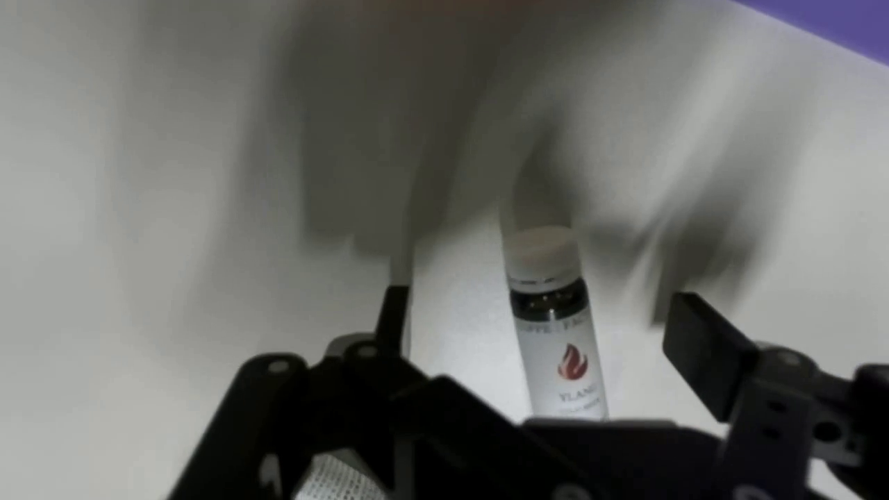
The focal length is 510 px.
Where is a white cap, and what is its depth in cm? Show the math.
Pixel: (542, 255)
Edge pixels: (506, 266), (578, 252)
Size in the image = √((578 - 506)² + (266 - 252)²) = 73 px
Real size ≈ 2.1 cm
Distance = focal length × real size / size in the image = 510 × 2.1 / 73 = 14.7 cm
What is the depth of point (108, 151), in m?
0.159
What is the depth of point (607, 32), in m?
0.145
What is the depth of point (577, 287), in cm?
15.0
